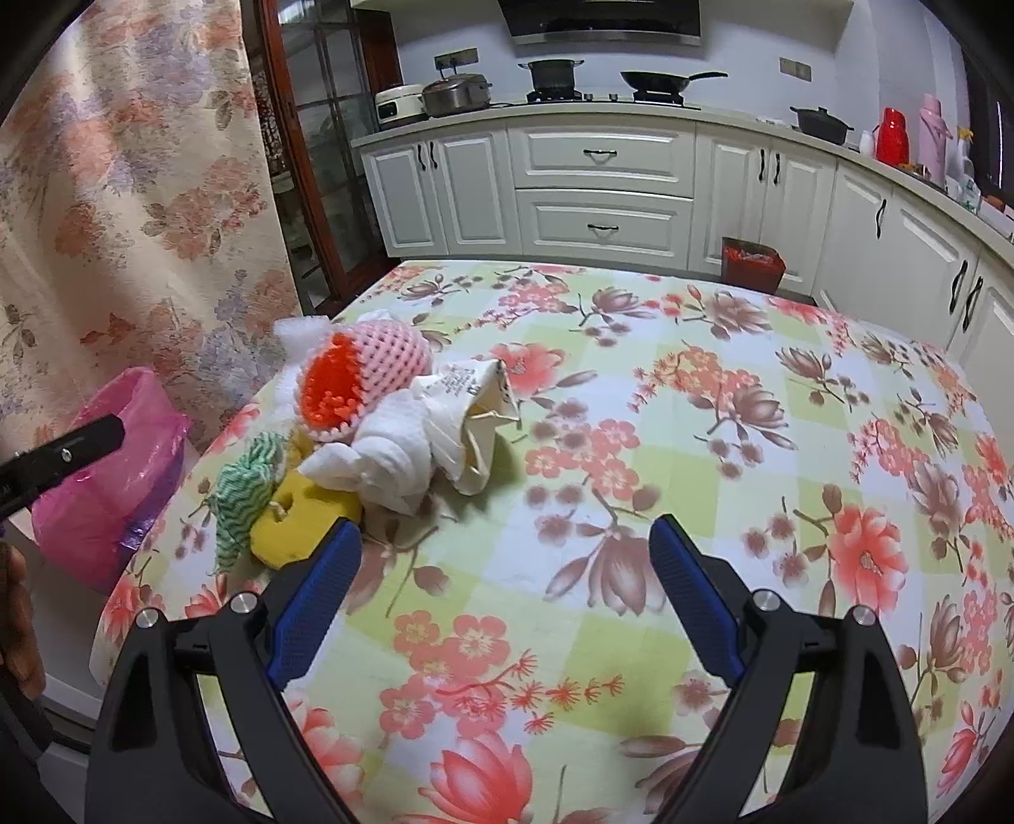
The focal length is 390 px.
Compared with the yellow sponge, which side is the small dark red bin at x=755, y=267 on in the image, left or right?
Right
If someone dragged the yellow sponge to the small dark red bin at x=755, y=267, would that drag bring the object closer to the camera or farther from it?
Farther
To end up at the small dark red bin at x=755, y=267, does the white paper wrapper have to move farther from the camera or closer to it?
Farther
